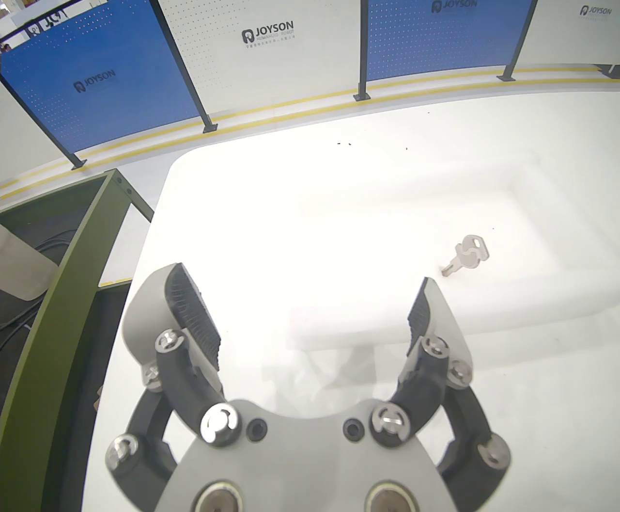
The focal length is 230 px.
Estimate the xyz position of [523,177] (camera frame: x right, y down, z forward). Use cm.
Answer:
(26.3, -10.8, 26.3)

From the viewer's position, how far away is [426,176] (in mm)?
281

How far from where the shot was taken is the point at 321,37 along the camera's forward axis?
1.768m

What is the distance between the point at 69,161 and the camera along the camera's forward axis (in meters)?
2.377

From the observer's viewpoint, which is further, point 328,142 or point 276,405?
point 328,142

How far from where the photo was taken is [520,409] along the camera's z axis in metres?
0.145

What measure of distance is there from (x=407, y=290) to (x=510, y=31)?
10.363 ft

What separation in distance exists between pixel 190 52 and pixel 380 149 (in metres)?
2.346

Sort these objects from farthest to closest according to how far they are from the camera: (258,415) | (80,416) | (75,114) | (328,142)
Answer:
(75,114), (328,142), (80,416), (258,415)

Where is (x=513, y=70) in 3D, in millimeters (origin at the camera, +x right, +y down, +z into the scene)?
(2027, -1928, 2021)

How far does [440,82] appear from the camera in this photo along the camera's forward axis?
2.103 m

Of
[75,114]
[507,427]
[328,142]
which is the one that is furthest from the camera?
[75,114]

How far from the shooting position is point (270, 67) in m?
1.912

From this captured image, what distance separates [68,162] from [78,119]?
0.703m

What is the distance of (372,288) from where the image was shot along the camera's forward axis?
0.682 feet

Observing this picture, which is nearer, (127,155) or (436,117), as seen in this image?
(436,117)

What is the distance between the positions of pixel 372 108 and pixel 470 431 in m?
2.463

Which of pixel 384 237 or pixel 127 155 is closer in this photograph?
pixel 384 237

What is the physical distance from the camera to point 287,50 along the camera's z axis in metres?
1.819

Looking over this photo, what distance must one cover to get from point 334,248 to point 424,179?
15.2 centimetres

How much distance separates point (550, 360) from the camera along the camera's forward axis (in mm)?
158

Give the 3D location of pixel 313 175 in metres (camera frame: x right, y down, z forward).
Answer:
(0.009, -0.122, 0.309)

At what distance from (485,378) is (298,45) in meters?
2.510
